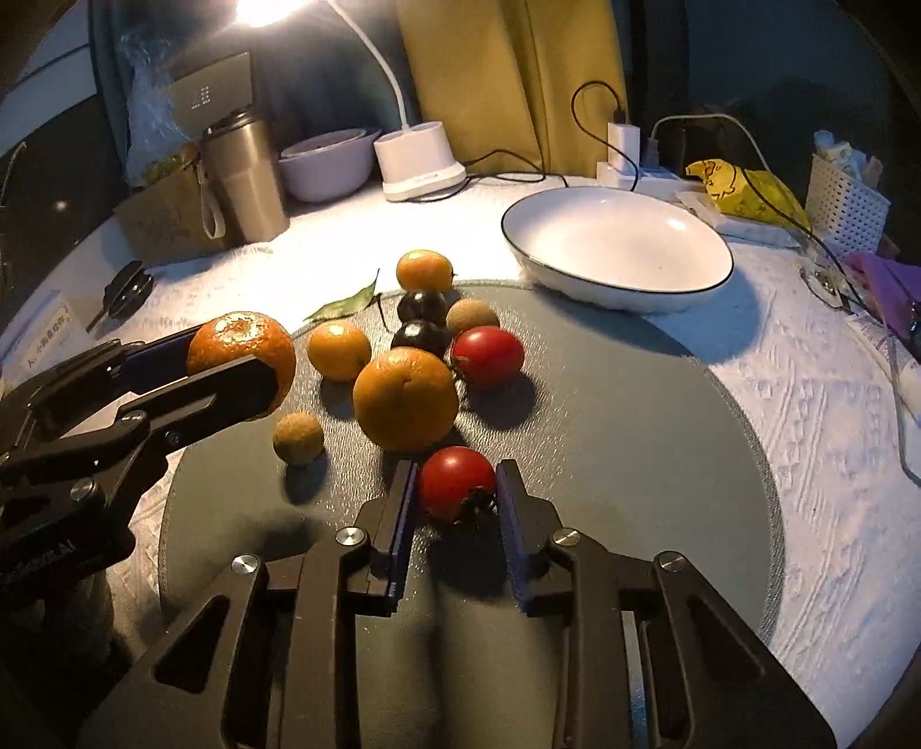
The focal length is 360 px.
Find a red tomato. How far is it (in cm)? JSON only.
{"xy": [455, 481], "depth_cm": 10.9}
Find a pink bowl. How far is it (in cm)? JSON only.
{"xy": [326, 166], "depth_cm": 35.6}
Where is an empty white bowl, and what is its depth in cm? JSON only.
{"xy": [616, 247], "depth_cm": 24.8}
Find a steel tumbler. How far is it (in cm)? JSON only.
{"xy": [245, 178], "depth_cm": 29.1}
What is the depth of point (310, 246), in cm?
32.5
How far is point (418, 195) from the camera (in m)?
0.37
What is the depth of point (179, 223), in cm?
32.5
